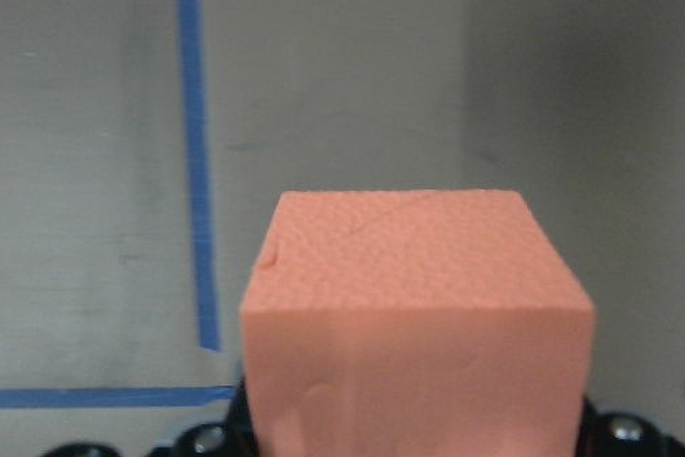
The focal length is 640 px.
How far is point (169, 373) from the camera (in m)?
0.299
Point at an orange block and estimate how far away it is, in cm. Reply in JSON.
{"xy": [419, 323], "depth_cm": 10.8}
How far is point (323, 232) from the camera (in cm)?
13.6
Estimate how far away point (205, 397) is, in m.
0.301
